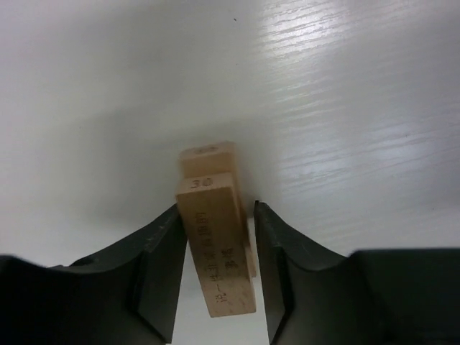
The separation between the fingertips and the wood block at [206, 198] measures 1.4 in.
